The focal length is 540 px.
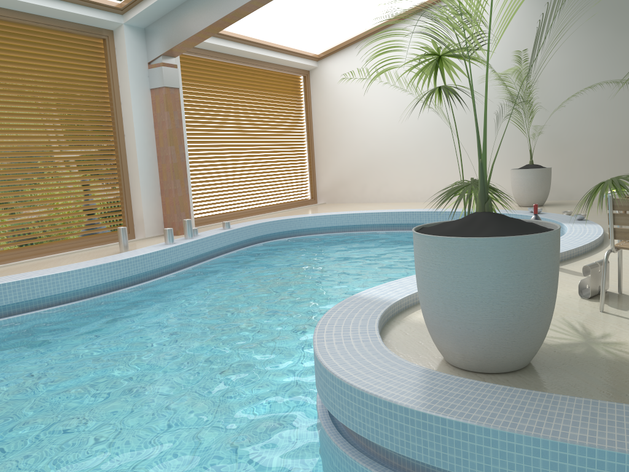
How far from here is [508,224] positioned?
2.42m

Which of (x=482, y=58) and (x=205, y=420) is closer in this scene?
(x=205, y=420)

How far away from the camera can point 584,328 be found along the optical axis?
2.99 m

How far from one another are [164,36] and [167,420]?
6443 millimetres

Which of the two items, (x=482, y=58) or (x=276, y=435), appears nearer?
(x=276, y=435)

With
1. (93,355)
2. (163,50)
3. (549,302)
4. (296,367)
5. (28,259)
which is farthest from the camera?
(163,50)

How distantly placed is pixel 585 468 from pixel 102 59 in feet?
26.5

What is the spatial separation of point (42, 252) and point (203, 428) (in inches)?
205

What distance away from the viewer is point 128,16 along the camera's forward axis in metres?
7.57

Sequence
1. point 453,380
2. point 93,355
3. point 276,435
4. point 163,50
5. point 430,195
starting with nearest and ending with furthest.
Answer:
point 453,380, point 276,435, point 93,355, point 163,50, point 430,195

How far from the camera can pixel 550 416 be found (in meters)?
1.88

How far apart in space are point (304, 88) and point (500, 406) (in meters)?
11.1

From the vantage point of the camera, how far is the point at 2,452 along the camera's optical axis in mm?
2547

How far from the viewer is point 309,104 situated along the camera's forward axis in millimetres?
12324

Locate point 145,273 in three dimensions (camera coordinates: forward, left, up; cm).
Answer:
(629, 195, -44)

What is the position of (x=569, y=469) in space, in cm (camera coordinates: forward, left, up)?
(172, -81, -74)

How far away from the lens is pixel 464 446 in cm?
190

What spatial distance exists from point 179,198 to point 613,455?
23.9 ft

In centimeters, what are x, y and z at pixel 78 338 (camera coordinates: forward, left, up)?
(425, 184, -80)

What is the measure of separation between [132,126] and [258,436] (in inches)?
249

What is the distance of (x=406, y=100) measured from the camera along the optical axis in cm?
1122

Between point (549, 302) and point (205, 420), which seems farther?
point (205, 420)

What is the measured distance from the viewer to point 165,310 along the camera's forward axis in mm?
4939
